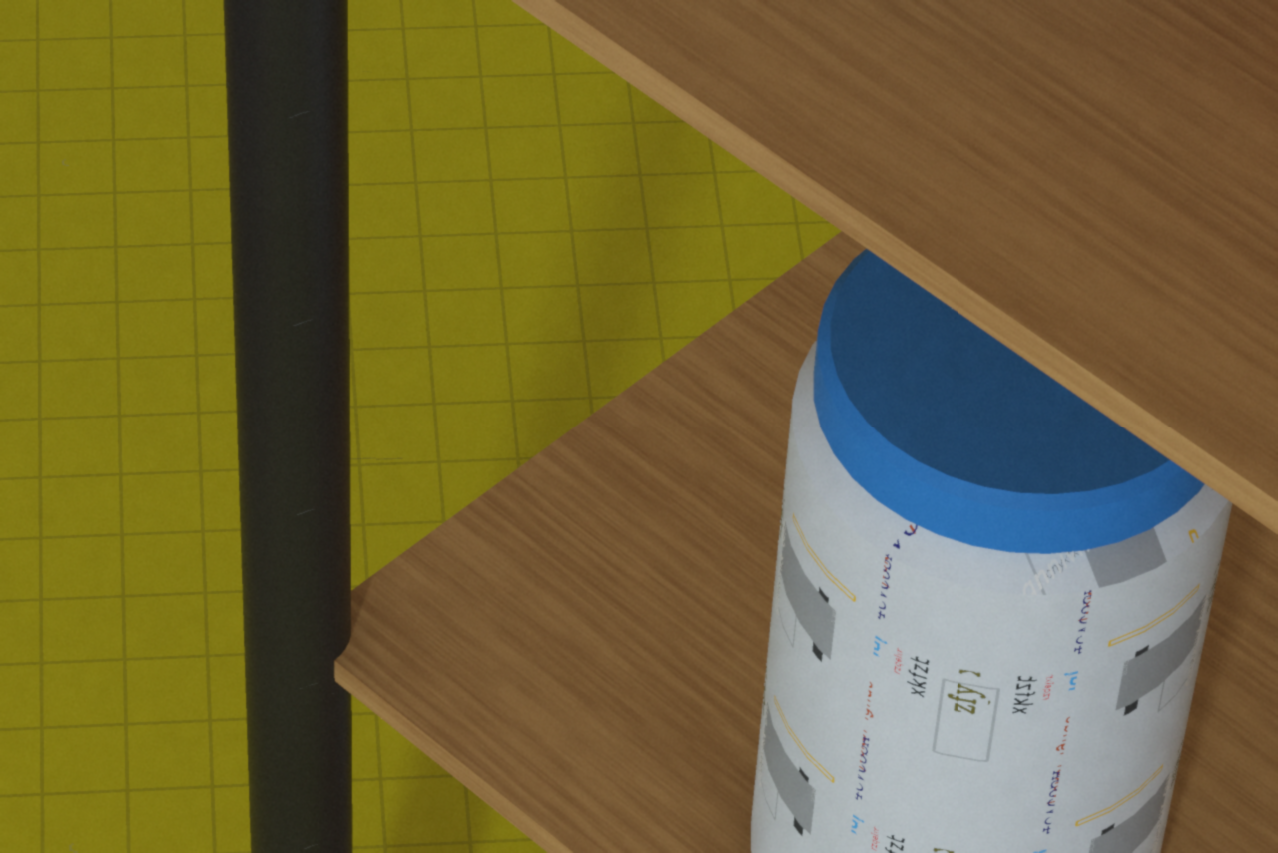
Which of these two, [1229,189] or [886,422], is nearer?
[1229,189]

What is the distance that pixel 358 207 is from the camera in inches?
52.74

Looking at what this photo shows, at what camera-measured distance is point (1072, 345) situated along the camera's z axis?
0.71m

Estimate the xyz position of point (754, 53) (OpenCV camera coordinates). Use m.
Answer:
(0.019, -0.060, 0.752)

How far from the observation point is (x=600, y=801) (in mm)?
920

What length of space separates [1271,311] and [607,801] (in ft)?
0.80

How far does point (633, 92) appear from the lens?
137.6cm

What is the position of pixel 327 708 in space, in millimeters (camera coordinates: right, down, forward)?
(-63, 57, 951)

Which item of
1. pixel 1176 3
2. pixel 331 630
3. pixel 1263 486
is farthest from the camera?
pixel 331 630

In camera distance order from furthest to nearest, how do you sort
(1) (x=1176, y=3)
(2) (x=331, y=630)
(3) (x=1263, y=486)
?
(2) (x=331, y=630) → (1) (x=1176, y=3) → (3) (x=1263, y=486)

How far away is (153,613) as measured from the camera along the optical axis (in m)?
1.24

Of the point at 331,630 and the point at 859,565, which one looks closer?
the point at 859,565

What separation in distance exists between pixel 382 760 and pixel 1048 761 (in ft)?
1.32

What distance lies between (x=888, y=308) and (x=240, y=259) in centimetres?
12.6

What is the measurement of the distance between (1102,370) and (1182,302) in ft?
0.07

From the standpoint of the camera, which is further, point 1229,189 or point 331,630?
point 331,630

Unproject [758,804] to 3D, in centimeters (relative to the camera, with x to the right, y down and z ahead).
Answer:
(2.3, 7.2, 89.2)

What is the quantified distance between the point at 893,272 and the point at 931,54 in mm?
70

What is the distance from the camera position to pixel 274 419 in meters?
0.88

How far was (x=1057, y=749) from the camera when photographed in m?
0.83

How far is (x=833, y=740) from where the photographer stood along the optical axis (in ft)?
2.76

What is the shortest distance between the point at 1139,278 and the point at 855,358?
8.9 cm

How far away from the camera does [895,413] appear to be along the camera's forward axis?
79.3cm
